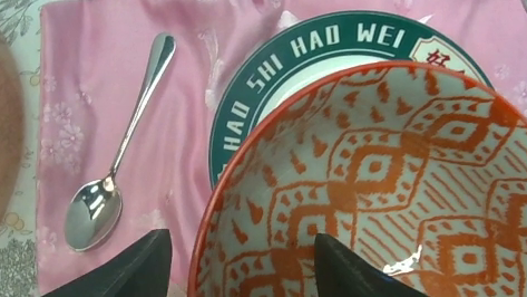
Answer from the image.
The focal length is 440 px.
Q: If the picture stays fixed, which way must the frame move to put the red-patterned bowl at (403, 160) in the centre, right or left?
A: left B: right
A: B
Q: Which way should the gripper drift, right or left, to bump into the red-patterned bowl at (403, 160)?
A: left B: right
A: B
